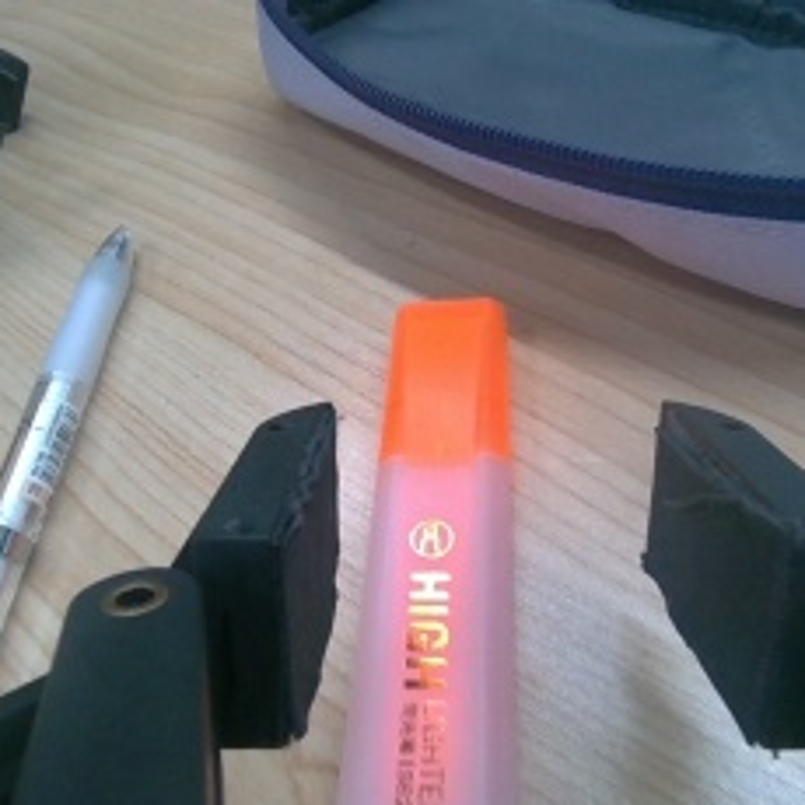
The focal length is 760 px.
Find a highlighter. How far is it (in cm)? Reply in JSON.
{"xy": [425, 785], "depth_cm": 10.3}
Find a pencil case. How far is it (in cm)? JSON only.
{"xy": [628, 113], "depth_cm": 19.9}
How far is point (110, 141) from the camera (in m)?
0.241
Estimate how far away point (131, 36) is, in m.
0.285
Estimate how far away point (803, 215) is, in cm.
12.7
